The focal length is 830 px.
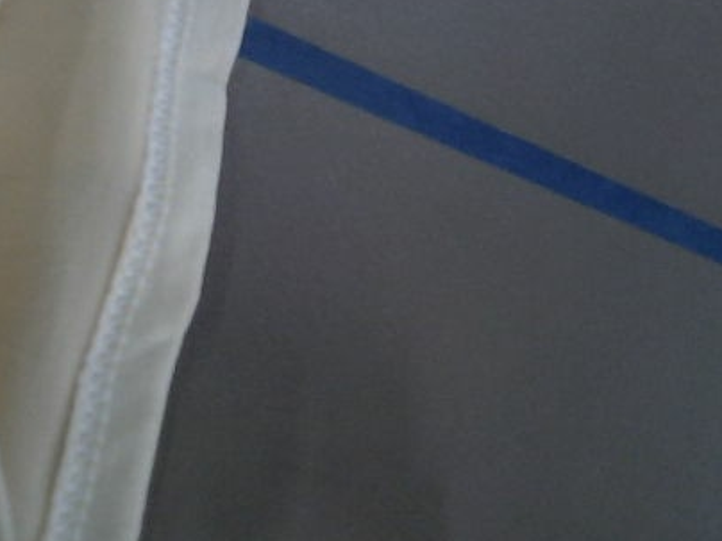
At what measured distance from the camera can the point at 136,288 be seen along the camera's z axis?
0.15m

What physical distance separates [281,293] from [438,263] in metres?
0.04

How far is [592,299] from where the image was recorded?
0.21m

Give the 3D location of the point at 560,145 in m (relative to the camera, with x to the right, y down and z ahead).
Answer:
(0.051, -0.032, 0.216)

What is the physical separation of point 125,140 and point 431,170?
76mm

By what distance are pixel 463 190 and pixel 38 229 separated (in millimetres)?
101

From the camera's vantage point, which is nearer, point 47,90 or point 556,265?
point 47,90

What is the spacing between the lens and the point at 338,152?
183mm

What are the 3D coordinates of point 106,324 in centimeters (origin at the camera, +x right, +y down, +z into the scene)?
(-4.6, 1.0, 14.6)

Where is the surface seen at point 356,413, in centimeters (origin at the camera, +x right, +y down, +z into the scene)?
(-0.1, 3.0, 17.8)

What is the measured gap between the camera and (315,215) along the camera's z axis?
179mm

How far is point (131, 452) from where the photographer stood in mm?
150

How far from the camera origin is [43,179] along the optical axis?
14.2 cm

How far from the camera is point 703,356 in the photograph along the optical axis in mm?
232

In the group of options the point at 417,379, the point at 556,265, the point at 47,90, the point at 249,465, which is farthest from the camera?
the point at 556,265

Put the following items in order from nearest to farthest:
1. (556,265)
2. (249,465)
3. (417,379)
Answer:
(249,465) → (417,379) → (556,265)

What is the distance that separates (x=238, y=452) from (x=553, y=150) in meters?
0.11

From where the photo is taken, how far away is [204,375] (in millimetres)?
162

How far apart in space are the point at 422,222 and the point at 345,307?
0.095 ft

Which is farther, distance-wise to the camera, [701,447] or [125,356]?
[701,447]

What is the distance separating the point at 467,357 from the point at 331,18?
3.31 inches

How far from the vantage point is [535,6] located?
0.22 m

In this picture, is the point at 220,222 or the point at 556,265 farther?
the point at 556,265
